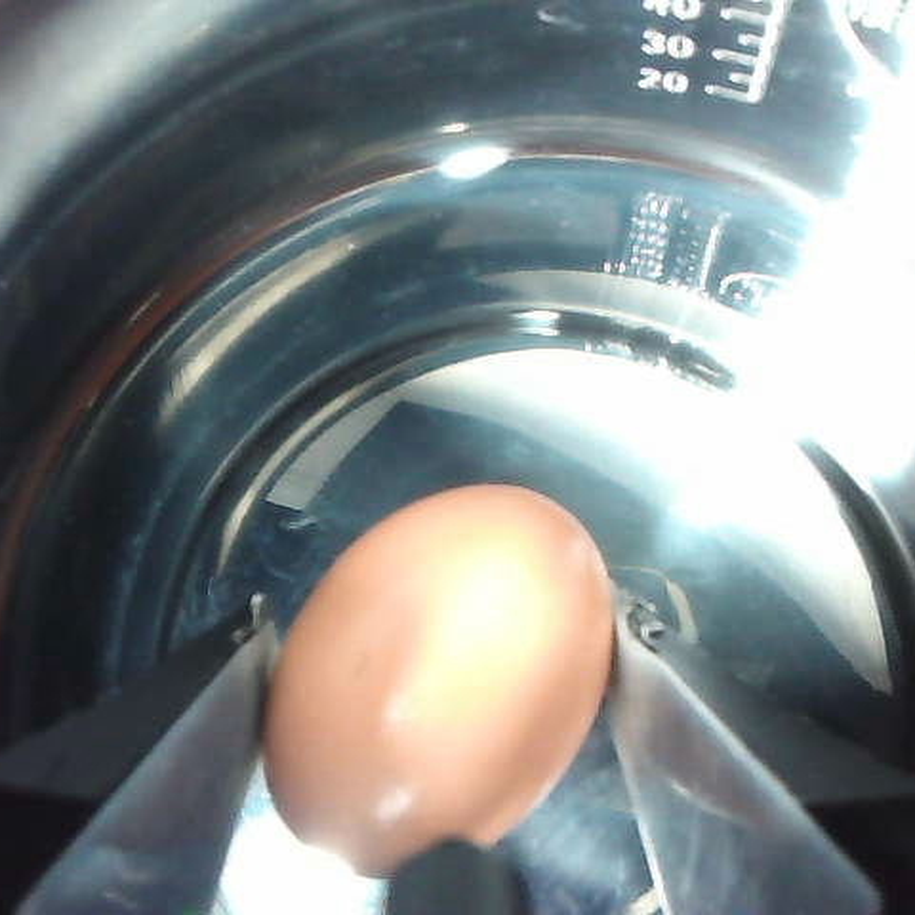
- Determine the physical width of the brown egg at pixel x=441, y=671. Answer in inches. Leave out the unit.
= 1.6
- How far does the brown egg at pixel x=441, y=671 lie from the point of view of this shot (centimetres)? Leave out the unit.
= 10.3
